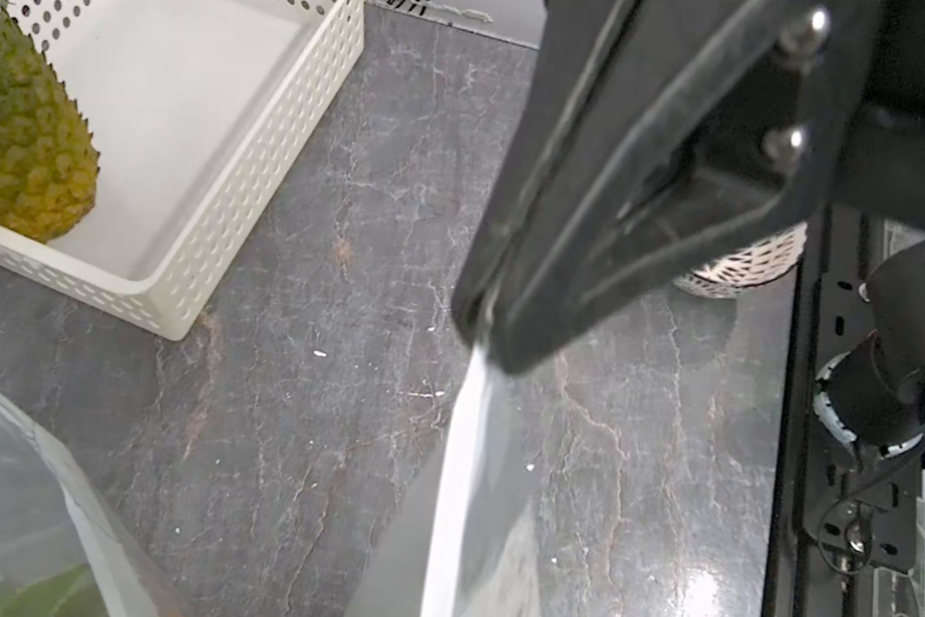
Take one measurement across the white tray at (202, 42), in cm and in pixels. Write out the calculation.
True size ≈ 26.2 cm
Opposite edges: (6, 3), (283, 176)
Size in pixels = √((283 - 6)² + (176 - 3)²) = 327 px
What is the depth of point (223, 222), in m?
0.471
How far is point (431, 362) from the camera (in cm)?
48.0
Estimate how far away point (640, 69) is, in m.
0.096
